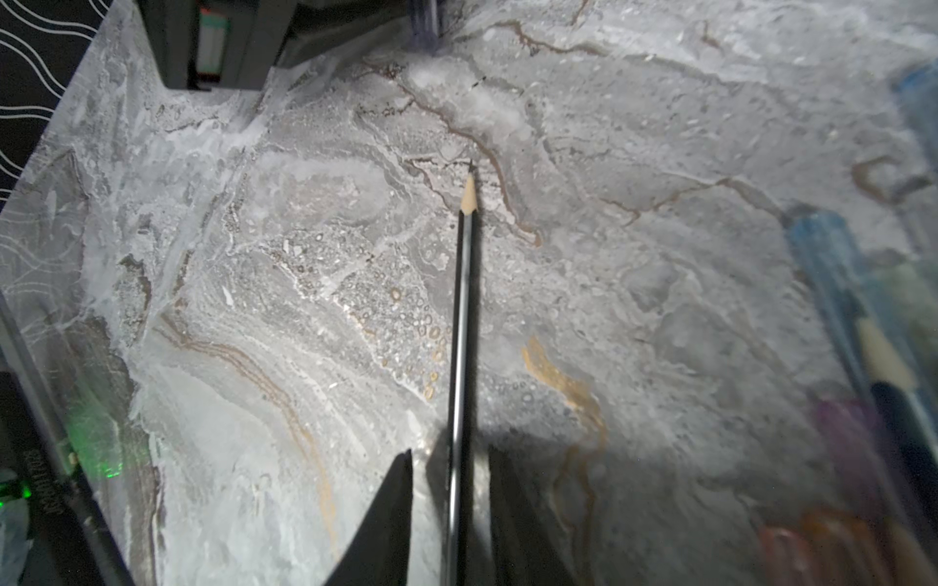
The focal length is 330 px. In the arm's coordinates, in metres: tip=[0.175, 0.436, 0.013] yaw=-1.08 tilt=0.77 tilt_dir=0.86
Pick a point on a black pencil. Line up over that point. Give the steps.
Black pencil: pixel (464, 304)
Going straight down, the gripper lands at: (457, 472)
Offset right in the picture ≈ 0.003 m
Offset up in the picture ≈ 0.047 m
Picture right, in the arm's axes = (cos(yaw), sin(yaw)) = (cos(-1.08), sin(-1.08)) = (0.471, -0.882)
Picture up, in the arm's axes = (-sin(yaw), cos(yaw)) = (0.882, 0.471)
Move = offset right × picture right + offset up × picture up = 0.003 × (0.471, -0.882) + 0.047 × (0.882, 0.471) = (0.043, 0.019) m
New position = tip + move = (0.175, 0.436) + (0.043, 0.019) = (0.218, 0.455) m
Distance to move = √(0.043² + 0.019²) = 0.047 m
Lined up before the move (within 0.02 m)? 0.047 ≥ 0.02, so no
